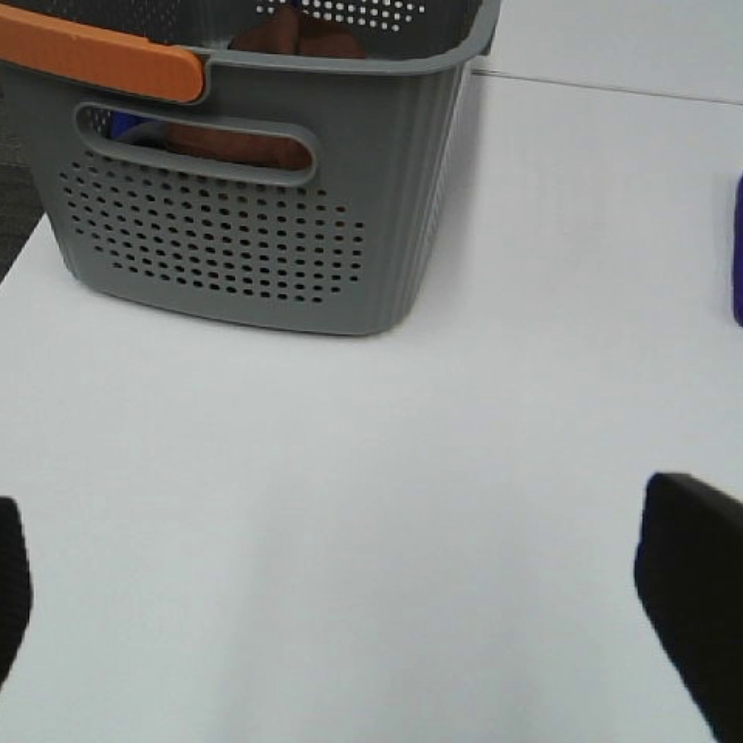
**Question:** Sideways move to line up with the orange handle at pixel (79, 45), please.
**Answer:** Something like 4.0 in left.

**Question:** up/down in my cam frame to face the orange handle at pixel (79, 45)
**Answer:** Shift up, then it points at the orange handle at pixel (79, 45).

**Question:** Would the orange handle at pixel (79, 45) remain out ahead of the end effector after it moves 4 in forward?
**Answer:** Yes

